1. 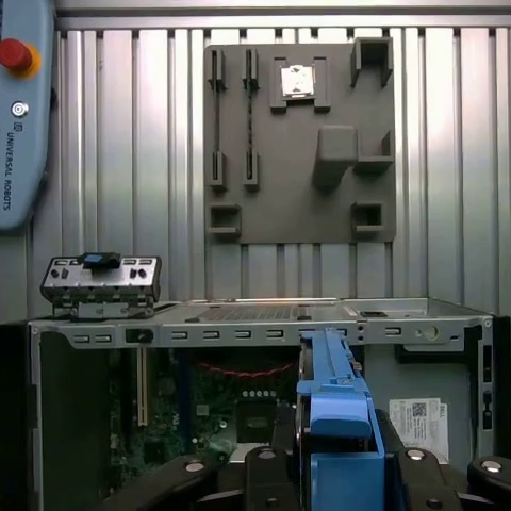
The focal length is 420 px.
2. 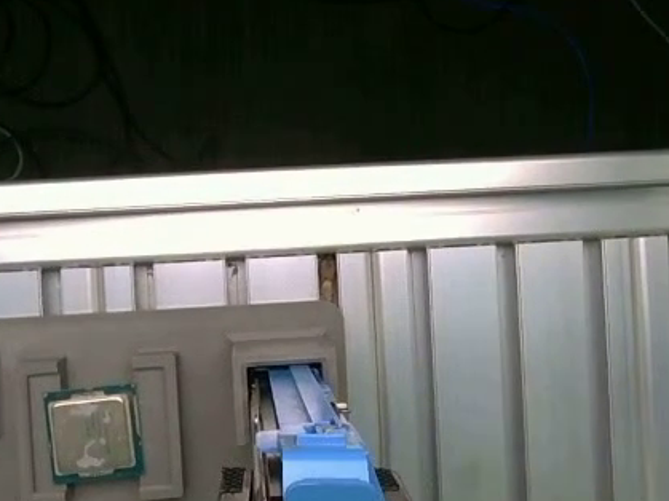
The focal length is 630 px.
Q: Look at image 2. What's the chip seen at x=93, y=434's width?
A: approx. 3.7cm
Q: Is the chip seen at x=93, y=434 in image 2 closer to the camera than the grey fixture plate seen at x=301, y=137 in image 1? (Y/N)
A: Y
